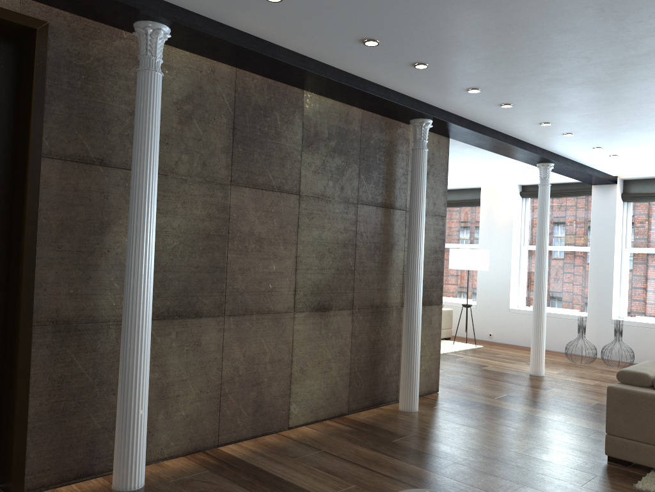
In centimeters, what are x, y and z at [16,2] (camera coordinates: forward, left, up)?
(326, 179, 140)

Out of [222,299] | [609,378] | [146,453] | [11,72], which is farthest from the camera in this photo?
[609,378]

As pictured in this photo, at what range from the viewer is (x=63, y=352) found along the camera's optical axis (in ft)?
11.4

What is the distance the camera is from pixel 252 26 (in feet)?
12.4

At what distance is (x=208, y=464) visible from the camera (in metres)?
3.97

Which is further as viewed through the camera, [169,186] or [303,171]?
[303,171]

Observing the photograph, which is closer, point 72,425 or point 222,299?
point 72,425

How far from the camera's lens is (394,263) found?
5831 mm

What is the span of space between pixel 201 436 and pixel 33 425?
1.22 metres

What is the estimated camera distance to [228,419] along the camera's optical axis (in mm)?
4381

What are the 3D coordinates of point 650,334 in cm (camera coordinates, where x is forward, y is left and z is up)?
(890, -507, -138)

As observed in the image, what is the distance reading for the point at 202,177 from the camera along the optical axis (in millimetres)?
4167

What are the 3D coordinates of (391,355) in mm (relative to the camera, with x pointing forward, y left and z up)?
(5819, -653, -1119)

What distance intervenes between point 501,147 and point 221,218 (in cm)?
395

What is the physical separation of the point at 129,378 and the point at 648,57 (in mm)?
4121

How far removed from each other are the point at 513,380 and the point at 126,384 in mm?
5341

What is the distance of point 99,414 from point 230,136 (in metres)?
2.16

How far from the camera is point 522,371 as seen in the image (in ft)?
26.2

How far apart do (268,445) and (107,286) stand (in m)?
1.78

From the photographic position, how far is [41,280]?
11.1 ft

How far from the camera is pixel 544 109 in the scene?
5.47 metres

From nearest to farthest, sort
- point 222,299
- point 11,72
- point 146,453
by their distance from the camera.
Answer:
1. point 11,72
2. point 146,453
3. point 222,299

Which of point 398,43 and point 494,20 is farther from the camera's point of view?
point 398,43
